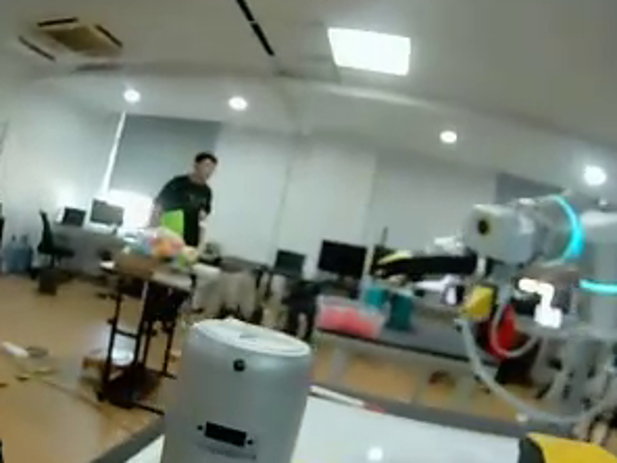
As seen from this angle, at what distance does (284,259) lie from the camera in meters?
5.04

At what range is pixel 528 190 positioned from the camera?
5148 mm

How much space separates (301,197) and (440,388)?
2.72 meters

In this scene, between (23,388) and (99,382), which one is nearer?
(23,388)

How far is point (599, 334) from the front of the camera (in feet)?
1.71

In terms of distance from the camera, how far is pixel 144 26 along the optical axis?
3.31 meters

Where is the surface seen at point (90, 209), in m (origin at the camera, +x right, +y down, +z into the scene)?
(-2.902, -0.319, 5.413)

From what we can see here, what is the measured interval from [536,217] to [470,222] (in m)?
0.11

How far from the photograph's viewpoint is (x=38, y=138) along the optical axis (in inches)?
179.55

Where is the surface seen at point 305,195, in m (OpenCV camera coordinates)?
(-0.034, -0.429, 5.198)

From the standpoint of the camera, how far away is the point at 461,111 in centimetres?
392.8

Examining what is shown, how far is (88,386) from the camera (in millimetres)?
2195

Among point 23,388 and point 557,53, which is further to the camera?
point 557,53

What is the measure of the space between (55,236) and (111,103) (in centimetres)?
187.3

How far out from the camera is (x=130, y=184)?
5.23m

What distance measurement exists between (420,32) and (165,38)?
220.3 cm

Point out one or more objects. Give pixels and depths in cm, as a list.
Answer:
- probe (234, 434): 13.2 cm

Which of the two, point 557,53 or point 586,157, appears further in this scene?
point 586,157
